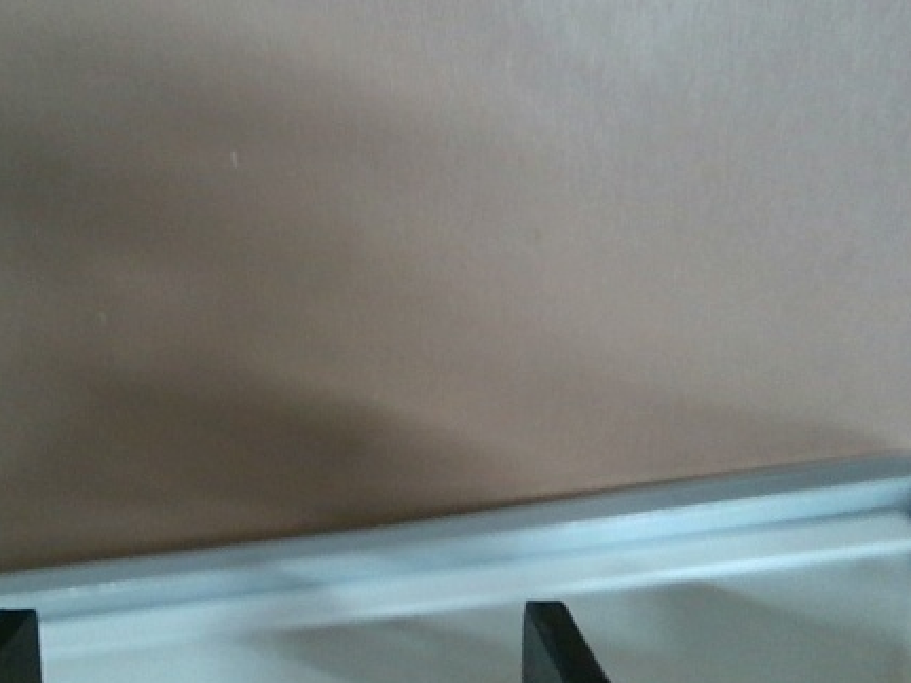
move to the tray at 271,631 in tool frame (cm): left 0.5, then down 1.1, then forward 1.9
